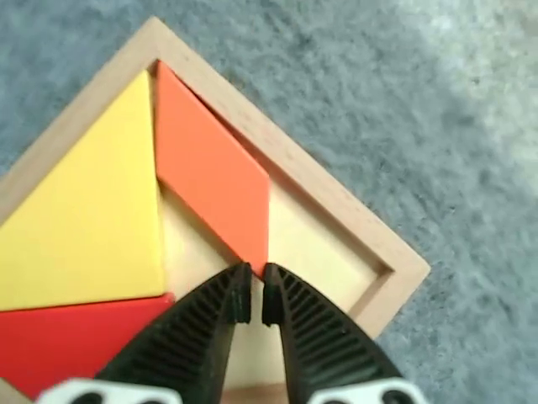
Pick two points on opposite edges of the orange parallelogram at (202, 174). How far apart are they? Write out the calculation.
Physical size ~ 2.5 cm
Opposite edges: (180, 197), (236, 140)
Apparent size = sqrt((236 - 180)**2 + (197 - 140)**2) = 80 px
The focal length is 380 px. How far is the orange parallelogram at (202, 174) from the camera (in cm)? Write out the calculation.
Distance from the camera = focal length * physical size / apparent size = 380 * 2.5 / 80 = 11.9 cm
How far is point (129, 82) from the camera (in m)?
0.117
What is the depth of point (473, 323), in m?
0.138
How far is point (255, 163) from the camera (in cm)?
12.3
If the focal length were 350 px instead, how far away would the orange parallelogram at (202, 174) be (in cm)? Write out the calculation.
Distance from the camera = focal length * physical size / apparent size = 350 * 2.5 / 80 = 10.9 cm
